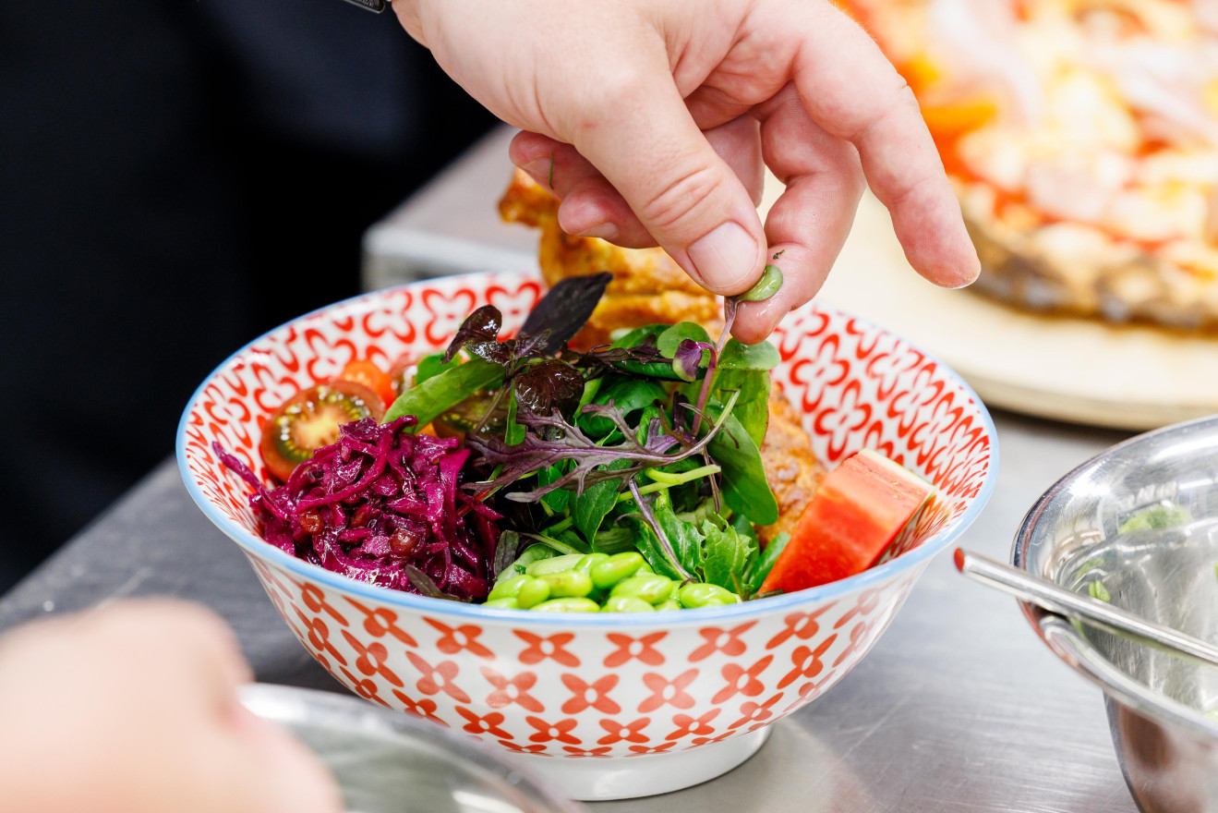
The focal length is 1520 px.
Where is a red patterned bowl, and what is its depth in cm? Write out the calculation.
Location: (580, 659)
Opposite edges: (197, 500), (921, 567)
Size in the image = √((921 − 197)² + (567 − 500)²) = 727 px
True size ≈ 17.3 cm
Depth = focal length × true size ÷ size in the image = 1520 × 17.3 ÷ 727 = 36.2 cm
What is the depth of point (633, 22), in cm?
37.6
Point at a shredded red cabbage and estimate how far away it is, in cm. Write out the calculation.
Location: (380, 511)
Opposite edges: (212, 447), (495, 542)
Size in the image = √((495 − 212)² + (542 − 447)²) = 299 px
True size ≈ 8.0 cm
Depth = focal length × true size ÷ size in the image = 1520 × 8.0 ÷ 299 = 40.7 cm
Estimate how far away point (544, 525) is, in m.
0.41
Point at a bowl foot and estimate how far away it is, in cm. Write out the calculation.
Location: (645, 770)
Opposite edges: (511, 757), (768, 737)
Size in the image = √((768 − 511)² + (757 − 737)²) = 258 px
True size ≈ 6.5 cm
Depth = focal length × true size ÷ size in the image = 1520 × 6.5 ÷ 258 = 38.3 cm
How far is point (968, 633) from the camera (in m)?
0.46
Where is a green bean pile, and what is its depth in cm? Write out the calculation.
Location: (599, 585)
Opposite edges: (495, 583), (738, 598)
Size in the image = √((738 − 495)² + (598 − 583)²) = 243 px
True size ≈ 5.8 cm
Depth = focal length × true size ÷ size in the image = 1520 × 5.8 ÷ 243 = 36.3 cm
